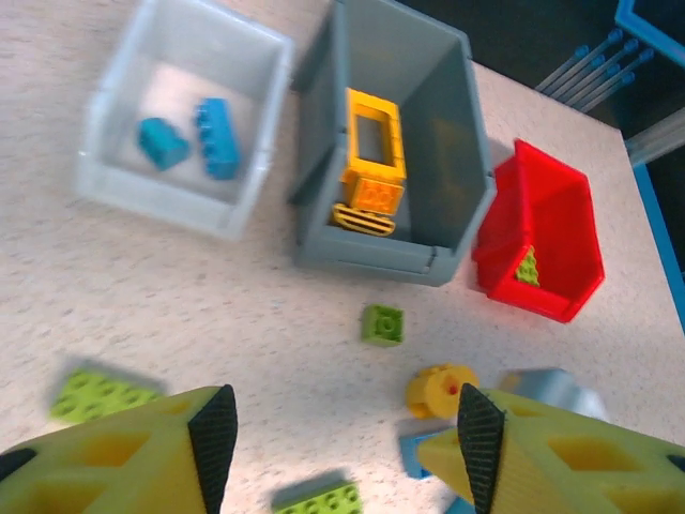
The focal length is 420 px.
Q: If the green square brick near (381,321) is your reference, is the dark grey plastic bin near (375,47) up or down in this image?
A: Up.
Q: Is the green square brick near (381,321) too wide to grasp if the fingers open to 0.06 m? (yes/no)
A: No.
